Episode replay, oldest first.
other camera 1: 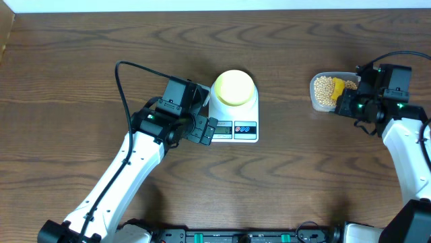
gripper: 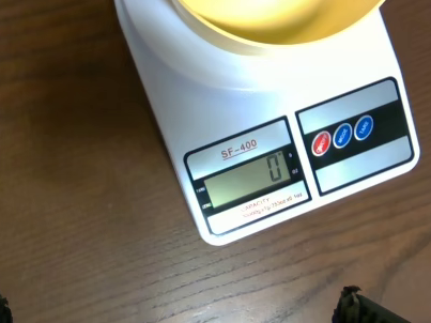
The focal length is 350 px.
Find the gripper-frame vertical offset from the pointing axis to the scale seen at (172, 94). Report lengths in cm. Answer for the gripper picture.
3.3 cm up
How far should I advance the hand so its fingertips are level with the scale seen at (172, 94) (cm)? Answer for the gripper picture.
13.7 cm
